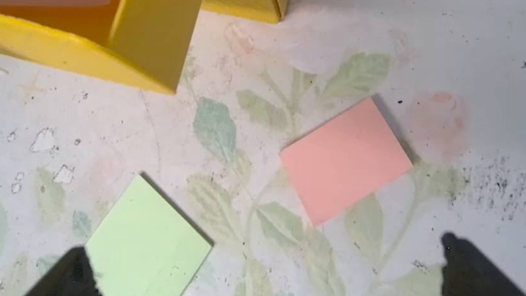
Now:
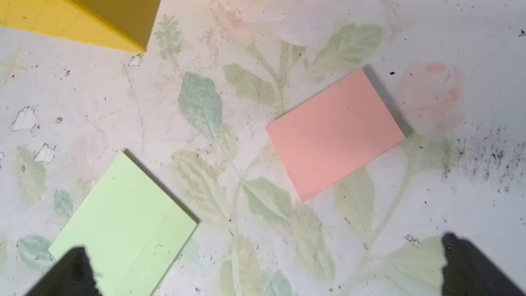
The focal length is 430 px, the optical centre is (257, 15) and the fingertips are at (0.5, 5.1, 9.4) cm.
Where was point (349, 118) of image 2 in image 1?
[359, 145]
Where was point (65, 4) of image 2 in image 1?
[113, 62]
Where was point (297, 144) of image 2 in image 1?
[309, 169]
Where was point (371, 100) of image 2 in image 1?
[379, 128]
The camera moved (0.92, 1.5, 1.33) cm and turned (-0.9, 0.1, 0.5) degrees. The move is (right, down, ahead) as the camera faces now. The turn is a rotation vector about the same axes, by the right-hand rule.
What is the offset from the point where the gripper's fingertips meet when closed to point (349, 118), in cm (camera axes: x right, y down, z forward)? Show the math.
In image 1: (359, 145)
Lens distortion: small, but non-square pixels can throw off triangulation
Depth: about 28.4 cm
Right of the camera: about 6.1 cm
Down from the camera: about 6.3 cm
Offset = (right, down, depth) - fingertips = (6.1, 6.3, 28.4) - (0.5, 5.1, 9.4) = (5.6, 1.2, 19.0) cm
Between the fingers? no
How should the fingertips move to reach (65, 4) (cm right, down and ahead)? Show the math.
In image 1: (113, 62)
Lens distortion: small, but non-square pixels can throw off triangulation
Depth: about 12.7 cm
Right of the camera = (x - centre x) * depth / focal length = (65 - 257) * 12.7 / 430 = -5.7 cm
Down from the camera = (y - centre y) * depth / focal length = (4 - 15) * 12.7 / 430 = -0.3 cm
Offset = (right, down, depth) - fingertips = (-5.7, -0.3, 12.7) - (0.5, 5.1, 9.4) = (-6.2, -5.4, 3.3) cm
Between the fingers? no
